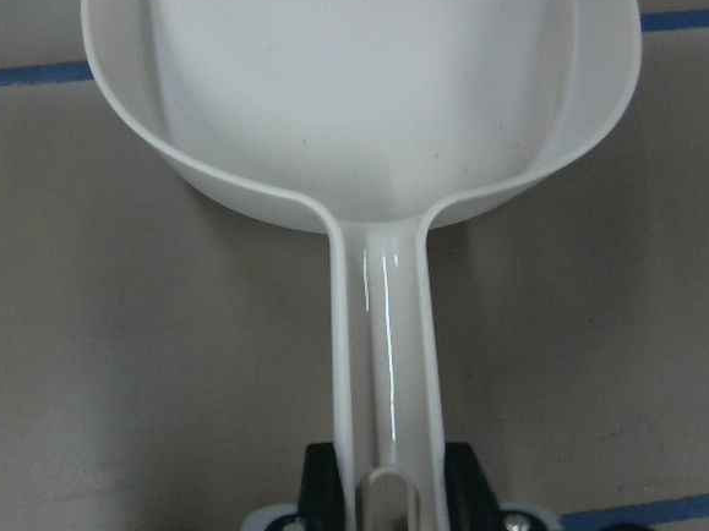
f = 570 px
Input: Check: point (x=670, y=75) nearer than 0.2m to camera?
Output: no
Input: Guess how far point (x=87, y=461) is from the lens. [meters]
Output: Depth: 0.247m.
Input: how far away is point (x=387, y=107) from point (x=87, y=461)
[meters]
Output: I'd say 0.210m.
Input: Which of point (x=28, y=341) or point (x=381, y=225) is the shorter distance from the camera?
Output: Point (x=381, y=225) is closer to the camera.
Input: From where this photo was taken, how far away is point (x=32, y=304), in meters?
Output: 0.255m.
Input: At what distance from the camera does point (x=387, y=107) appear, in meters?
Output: Point (x=387, y=107) sits about 0.266m away.
